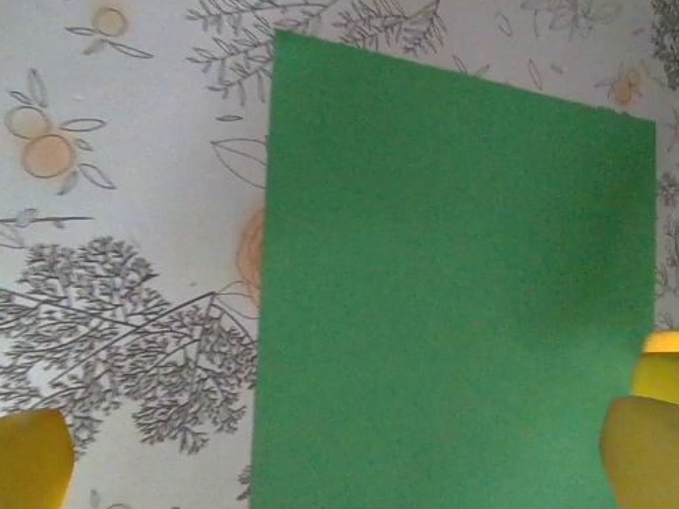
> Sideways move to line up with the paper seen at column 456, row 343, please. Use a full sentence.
To be in line with the paper seen at column 456, row 343, the fingertips should slide 4.8 cm right.
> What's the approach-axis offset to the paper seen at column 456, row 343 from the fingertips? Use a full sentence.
The gripper's remaining advance to be level with the paper seen at column 456, row 343 is 9.4 cm.
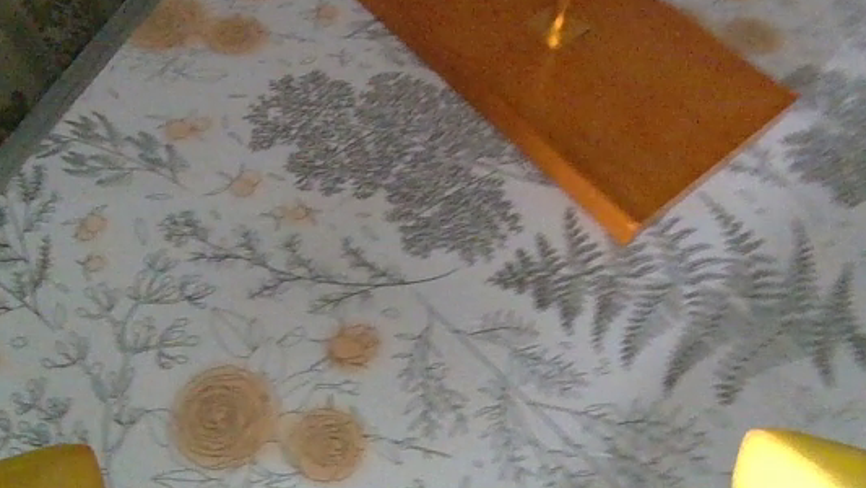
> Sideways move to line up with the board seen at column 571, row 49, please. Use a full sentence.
To be in line with the board seen at column 571, row 49, the fingertips should slide 8.0 cm right.
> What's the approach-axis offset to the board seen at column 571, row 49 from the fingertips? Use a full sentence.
The gripper's remaining advance to be level with the board seen at column 571, row 49 is 25.6 cm.
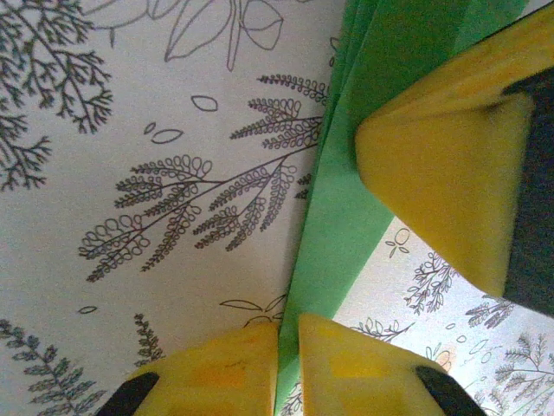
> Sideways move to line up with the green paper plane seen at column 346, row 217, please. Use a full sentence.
To be in line with the green paper plane seen at column 346, row 217, the fingertips should slide 1.6 cm right.
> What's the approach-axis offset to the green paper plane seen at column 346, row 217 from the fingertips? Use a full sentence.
The gripper's remaining advance to be level with the green paper plane seen at column 346, row 217 is 1.1 cm.
